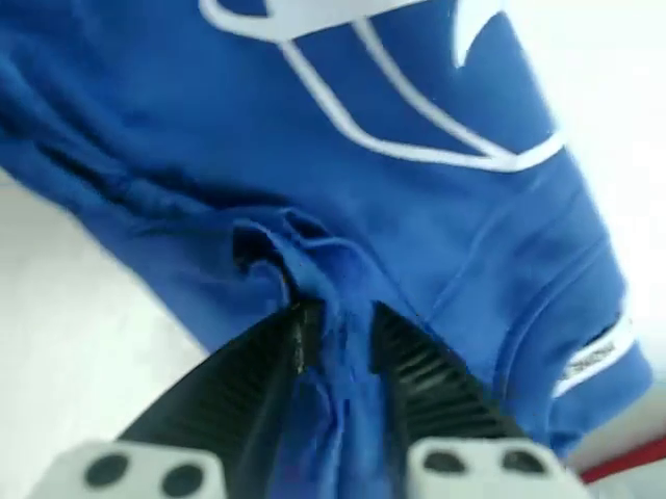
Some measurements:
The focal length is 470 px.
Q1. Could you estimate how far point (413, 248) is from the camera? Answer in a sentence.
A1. Looking through the camera, point (413, 248) is about 14.5 cm away.

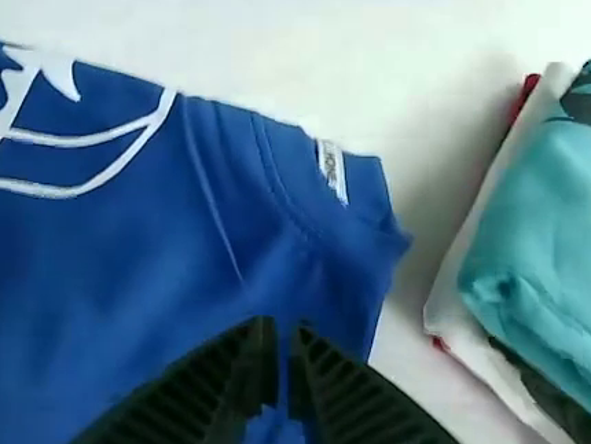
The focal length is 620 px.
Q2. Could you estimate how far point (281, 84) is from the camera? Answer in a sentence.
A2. Looking through the camera, point (281, 84) is about 27.1 cm away.

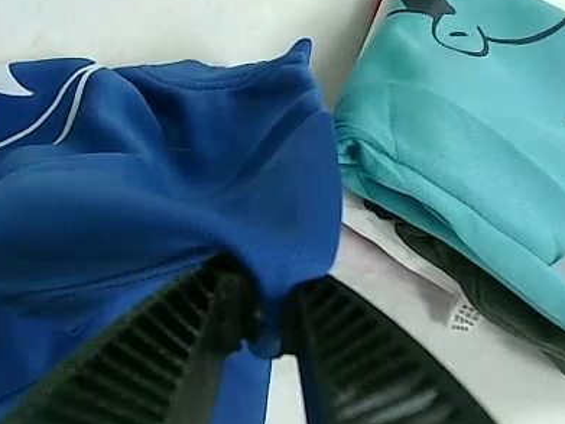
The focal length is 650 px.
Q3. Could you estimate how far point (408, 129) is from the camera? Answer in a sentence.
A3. Looking through the camera, point (408, 129) is about 23.0 cm away.

